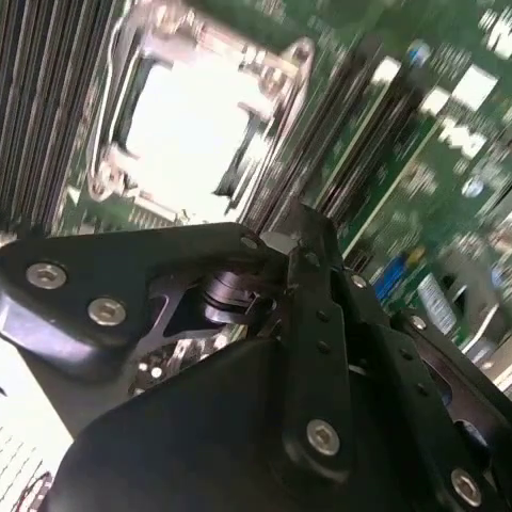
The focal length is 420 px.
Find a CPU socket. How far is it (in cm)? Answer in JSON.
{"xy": [202, 104], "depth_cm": 16.9}
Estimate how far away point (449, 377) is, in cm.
10.8
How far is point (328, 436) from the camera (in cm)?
6.5
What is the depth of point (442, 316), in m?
0.155
